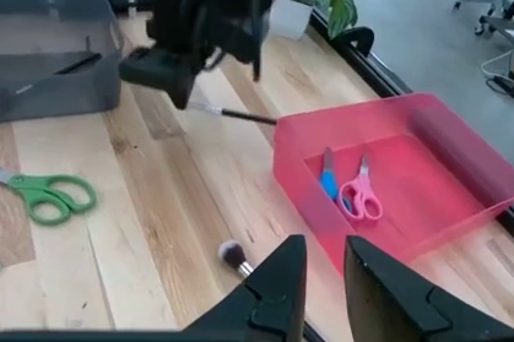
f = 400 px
Prompt: If sunlight bounced off a mirror at the brush at 230,253 and landed on the green scissors at 33,188, which way in the frame would the reflected light travel, right or left?
Response: left

Prompt: With x increasing rightward in the image, would sorting the list [the brush at 230,253, the green scissors at 33,188] by descending x leave it unchanged?
Response: yes

